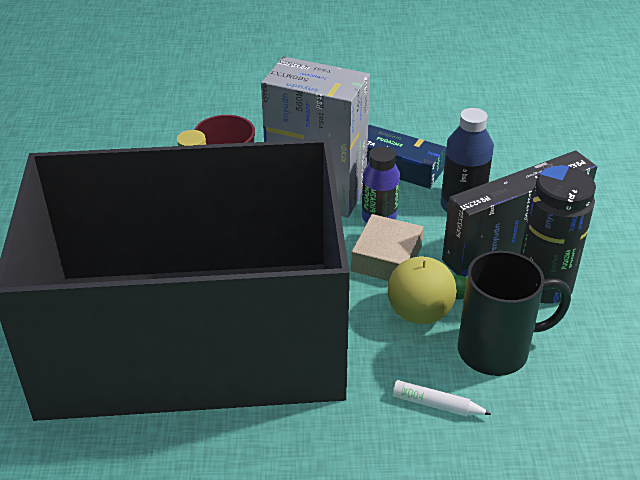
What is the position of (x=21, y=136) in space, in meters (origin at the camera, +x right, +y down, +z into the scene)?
(-0.402, -0.139, 1.232)

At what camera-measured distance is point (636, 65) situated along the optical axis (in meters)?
1.370

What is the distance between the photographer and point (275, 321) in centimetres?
81.0

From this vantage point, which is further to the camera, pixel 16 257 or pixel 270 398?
pixel 270 398

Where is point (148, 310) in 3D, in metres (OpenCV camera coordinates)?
(-0.148, 0.061, 0.789)

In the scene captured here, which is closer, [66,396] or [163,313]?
[163,313]

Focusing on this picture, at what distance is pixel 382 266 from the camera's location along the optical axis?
3.299ft

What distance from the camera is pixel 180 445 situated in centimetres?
85.1

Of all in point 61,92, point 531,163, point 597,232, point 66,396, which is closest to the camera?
point 66,396

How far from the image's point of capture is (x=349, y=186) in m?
1.069

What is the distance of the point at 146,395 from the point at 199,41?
2.388 feet

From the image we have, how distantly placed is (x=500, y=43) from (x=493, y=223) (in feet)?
1.729

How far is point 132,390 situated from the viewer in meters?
0.855

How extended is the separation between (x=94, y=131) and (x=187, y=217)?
1.106 feet

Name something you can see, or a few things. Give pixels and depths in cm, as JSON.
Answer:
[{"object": "bottle", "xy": [467, 155], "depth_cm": 104.3}, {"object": "box", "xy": [321, 114], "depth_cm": 101.8}]

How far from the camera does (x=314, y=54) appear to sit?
139.7 cm

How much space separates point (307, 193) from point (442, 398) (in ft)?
0.841

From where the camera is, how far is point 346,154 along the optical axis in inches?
40.96
